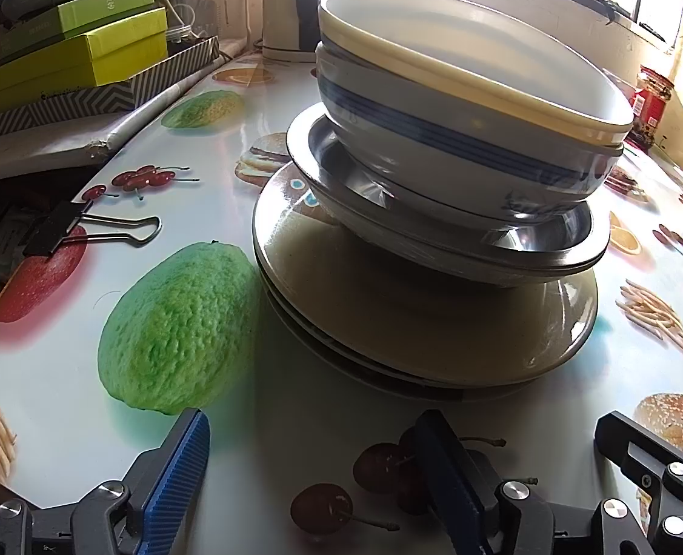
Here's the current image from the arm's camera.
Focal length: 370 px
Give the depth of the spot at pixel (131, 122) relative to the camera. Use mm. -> About 309 mm from the camera.
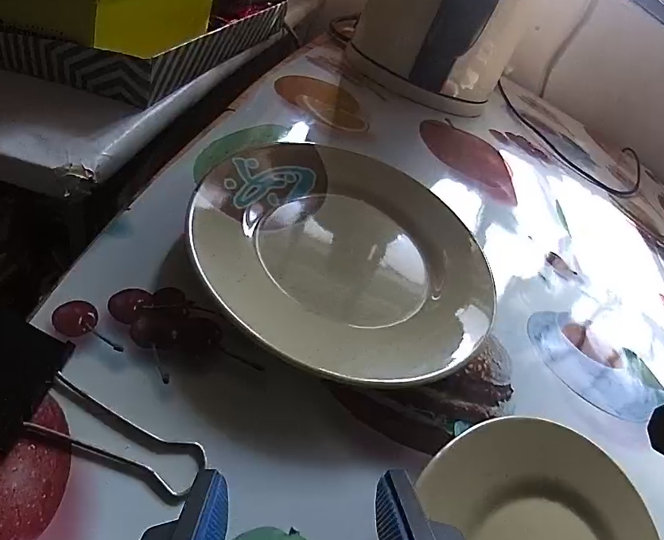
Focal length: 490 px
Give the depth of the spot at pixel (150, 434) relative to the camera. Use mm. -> About 151 mm from the camera.
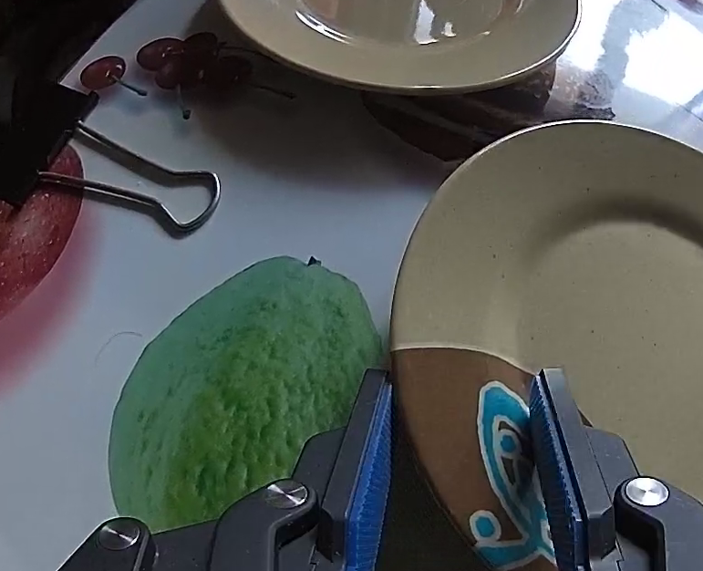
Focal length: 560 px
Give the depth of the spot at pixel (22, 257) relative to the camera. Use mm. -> About 155 mm from the camera.
